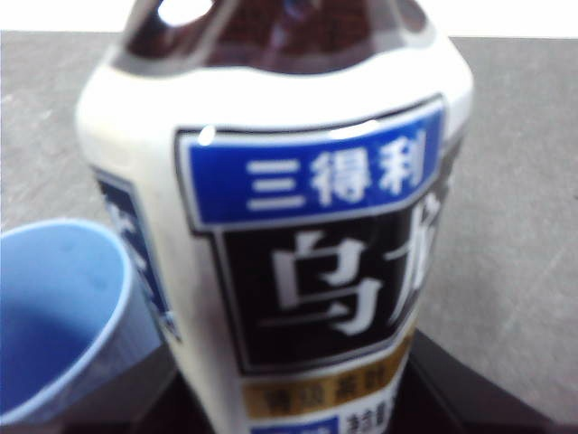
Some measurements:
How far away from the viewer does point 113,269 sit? 17.2 centimeters
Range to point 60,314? 19.0 centimeters
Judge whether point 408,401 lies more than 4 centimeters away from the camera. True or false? true
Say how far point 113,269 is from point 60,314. 4.4 centimeters
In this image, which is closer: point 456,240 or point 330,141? point 330,141
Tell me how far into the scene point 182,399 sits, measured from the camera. 8.5 centimeters
